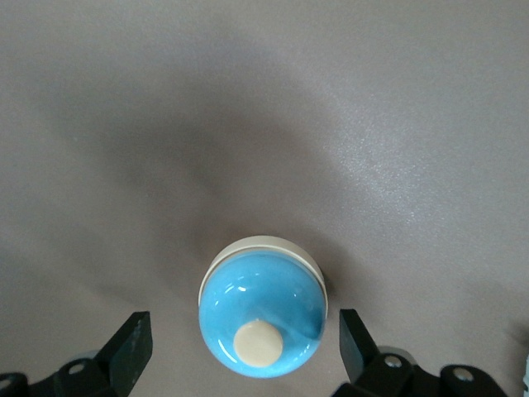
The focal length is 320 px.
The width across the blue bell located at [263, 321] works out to 5.6 centimetres.
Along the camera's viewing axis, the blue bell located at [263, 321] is 12.6 centimetres out.
